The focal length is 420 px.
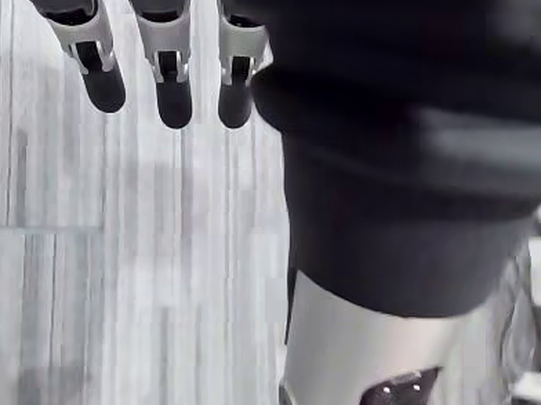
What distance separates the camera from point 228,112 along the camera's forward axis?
0.181m

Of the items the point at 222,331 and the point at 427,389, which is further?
the point at 222,331

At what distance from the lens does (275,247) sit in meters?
0.885

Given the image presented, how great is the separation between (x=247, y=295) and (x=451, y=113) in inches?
31.67

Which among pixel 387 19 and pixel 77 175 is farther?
pixel 77 175

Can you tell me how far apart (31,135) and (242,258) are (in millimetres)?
433

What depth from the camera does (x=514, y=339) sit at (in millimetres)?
1687

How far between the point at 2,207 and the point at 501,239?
637mm

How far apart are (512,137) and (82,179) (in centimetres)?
65.4

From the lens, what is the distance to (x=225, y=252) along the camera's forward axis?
2.641 ft

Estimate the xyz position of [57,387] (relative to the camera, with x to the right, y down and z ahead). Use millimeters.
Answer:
(-311, 269, 609)

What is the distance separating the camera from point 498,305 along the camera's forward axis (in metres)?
1.620

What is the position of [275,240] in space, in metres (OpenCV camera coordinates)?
(0.010, 0.079, 0.885)

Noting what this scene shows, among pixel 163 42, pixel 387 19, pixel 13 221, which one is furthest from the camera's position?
pixel 13 221

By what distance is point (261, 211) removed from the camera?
0.863m

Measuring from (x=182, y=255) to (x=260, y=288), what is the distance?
0.195m

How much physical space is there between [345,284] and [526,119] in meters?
0.042

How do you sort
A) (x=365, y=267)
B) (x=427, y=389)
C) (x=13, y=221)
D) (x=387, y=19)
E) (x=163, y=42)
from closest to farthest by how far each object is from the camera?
(x=387, y=19) → (x=365, y=267) → (x=427, y=389) → (x=163, y=42) → (x=13, y=221)

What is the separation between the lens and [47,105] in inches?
23.38

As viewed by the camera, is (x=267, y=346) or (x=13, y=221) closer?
(x=13, y=221)

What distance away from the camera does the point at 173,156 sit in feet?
2.397

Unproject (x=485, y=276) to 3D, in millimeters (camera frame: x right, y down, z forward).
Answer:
(41, 14, 82)

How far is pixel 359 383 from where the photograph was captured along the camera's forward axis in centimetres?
9.6
